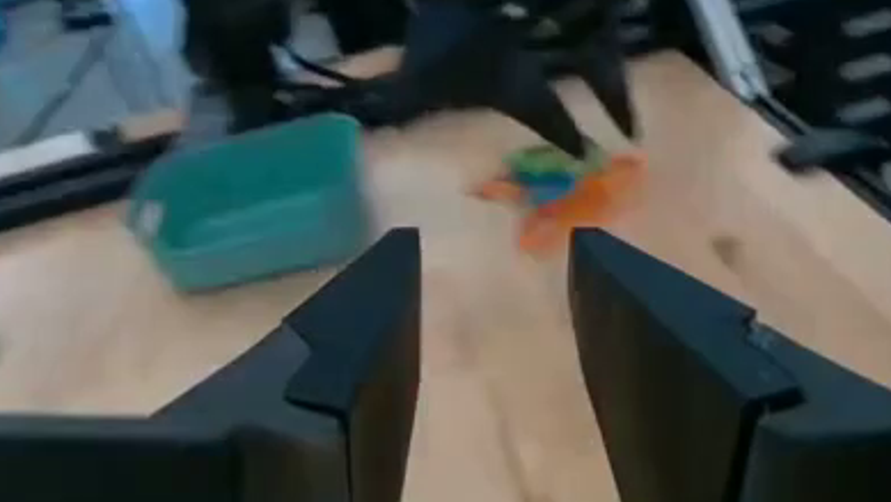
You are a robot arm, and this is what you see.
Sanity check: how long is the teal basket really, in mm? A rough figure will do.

153 mm.

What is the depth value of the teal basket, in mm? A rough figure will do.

545 mm.

